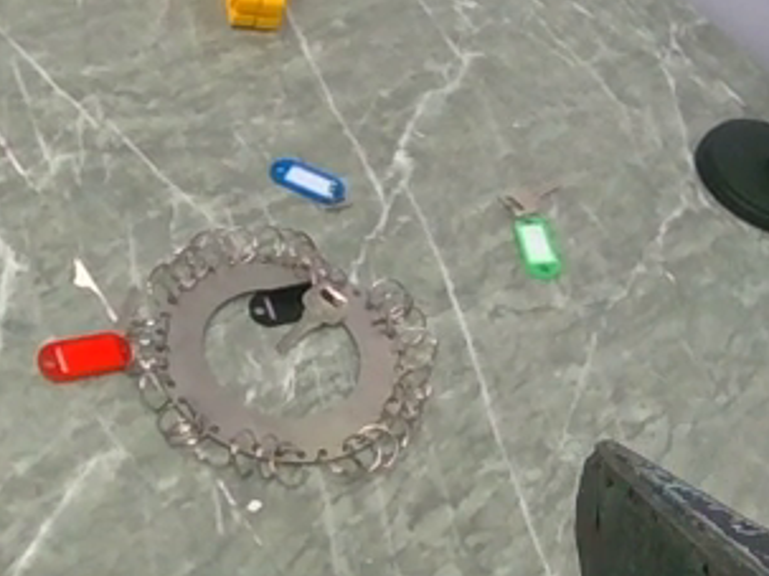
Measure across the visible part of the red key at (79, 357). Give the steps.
Physical span: about 4.6 cm
Edge pixels: (39, 364), (129, 349)
Apparent span = sqrt((129 - 39)^2 + (364 - 349)^2) = 91 px
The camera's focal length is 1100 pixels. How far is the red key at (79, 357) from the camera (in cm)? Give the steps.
Distance = focal length * physical span / apparent span = 1100 * 4.6 / 91 = 55.6 cm
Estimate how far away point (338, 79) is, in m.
0.76
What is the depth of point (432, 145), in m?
0.73
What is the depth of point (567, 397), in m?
0.61
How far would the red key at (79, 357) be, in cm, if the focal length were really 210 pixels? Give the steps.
Distance = focal length * physical span / apparent span = 210 * 4.6 / 91 = 10.6 cm
